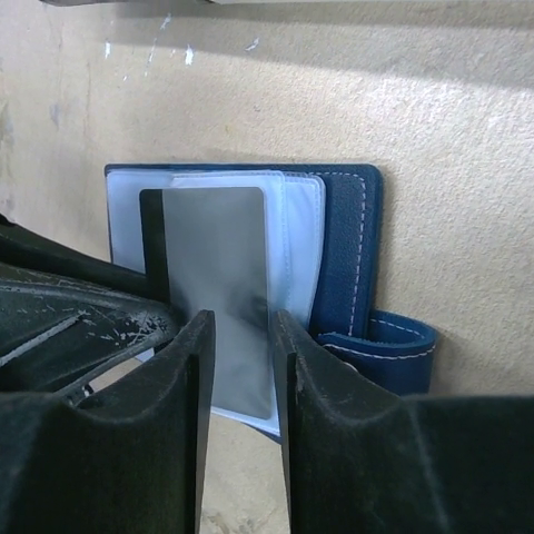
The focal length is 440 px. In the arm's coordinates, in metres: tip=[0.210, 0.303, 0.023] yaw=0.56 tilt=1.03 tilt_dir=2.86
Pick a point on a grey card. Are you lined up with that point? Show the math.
Grey card: pixel (209, 253)
Spot straight below the gripper: (261, 314)
Gap right in the picture: about -0.021 m
Gap up in the picture: about 0.020 m
Picture right, in the arm's axes = (cos(yaw), sin(yaw)) = (cos(0.56), sin(0.56)) = (0.847, 0.531)
Picture up, in the arm's axes = (-sin(yaw), cos(yaw)) = (-0.531, 0.847)
Move = gap right * picture right + gap up * picture up = -0.021 * (0.847, 0.531) + 0.020 * (-0.531, 0.847) = (-0.028, 0.006) m
Target = tip + move = (0.210, 0.303) + (-0.028, 0.006) = (0.182, 0.309) m
Distance to move = sqrt((-0.028)^2 + 0.006^2) = 0.029 m
Lined up (within 0.02 m)? 0.029 >= 0.02, so no
